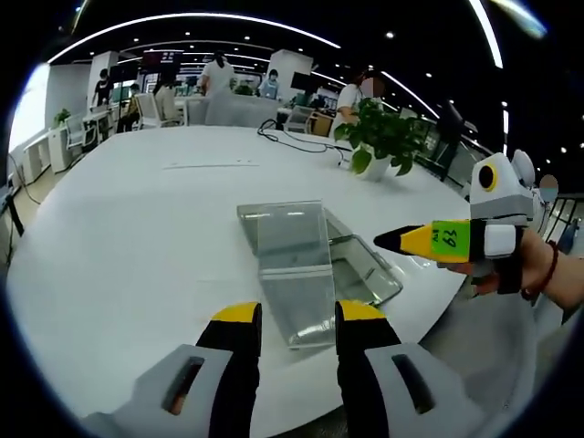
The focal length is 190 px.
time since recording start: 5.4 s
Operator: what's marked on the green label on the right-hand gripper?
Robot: The green label has dark handwritten characters on it that look like a number.
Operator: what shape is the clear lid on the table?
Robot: The clear lid is rectangular.
Operator: Determine whether point (203, 287) is positioned farther from the camera than point (198, 229). True or false?
Robot: False
Operator: What distance separates point (292, 180) from the camera? Tell me briefly.
Robot: Point (292, 180) sits about 0.520 m away.
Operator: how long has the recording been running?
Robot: It has been running for 5.4 s.
Operator: From where the camera sits, does point (430, 192) lie nearer than the box at (365, 268)? True or false?
Robot: False
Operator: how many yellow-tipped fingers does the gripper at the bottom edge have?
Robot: It has two yellow-tipped fingers.
